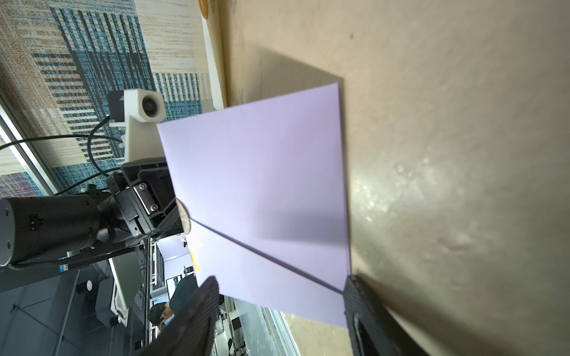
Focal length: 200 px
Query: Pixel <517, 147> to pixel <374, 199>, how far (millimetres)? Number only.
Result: 40
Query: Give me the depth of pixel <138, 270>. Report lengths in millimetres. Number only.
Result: 921
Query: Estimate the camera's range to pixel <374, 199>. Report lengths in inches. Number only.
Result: 3.0
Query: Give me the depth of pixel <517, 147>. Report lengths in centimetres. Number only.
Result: 4.0
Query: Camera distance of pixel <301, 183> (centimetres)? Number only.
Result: 9.8
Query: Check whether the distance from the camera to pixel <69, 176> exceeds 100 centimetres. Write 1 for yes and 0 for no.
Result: 0
